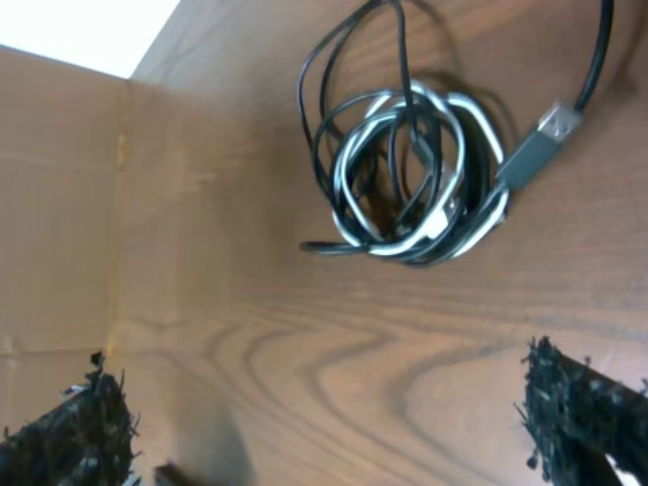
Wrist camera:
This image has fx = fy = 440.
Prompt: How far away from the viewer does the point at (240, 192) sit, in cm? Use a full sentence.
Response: The point at (240, 192) is at a depth of 48.6 cm.

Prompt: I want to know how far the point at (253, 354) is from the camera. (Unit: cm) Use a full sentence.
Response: The z-distance from the camera to the point at (253, 354) is 44.2 cm.

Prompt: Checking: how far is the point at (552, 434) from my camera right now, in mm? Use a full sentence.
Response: Measured from the camera, the point at (552, 434) is 75 mm away.

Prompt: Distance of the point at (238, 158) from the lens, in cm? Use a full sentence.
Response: The range from the camera to the point at (238, 158) is 49.7 cm.

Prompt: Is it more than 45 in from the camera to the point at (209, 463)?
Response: No.

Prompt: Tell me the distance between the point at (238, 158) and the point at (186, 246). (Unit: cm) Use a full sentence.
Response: The vector from the point at (238, 158) to the point at (186, 246) has a length of 17.1 cm.

